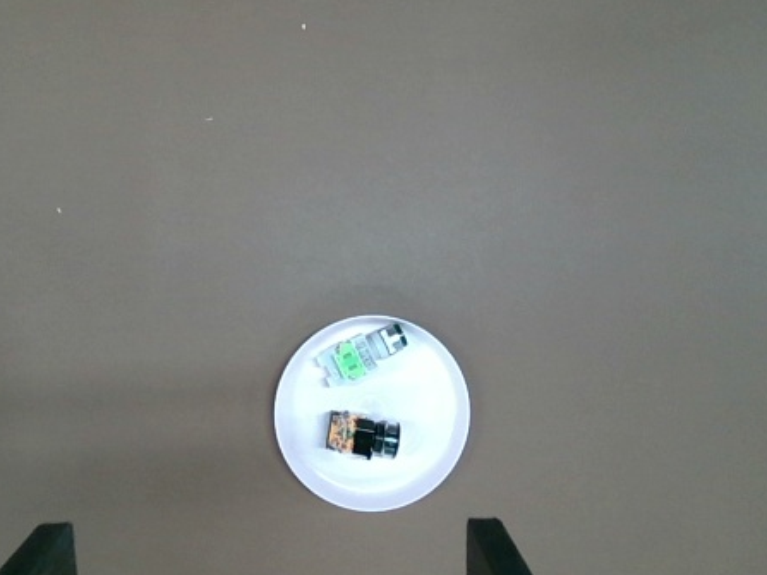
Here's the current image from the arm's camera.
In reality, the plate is 18.7 cm wide.
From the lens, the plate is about 63.9 cm away.
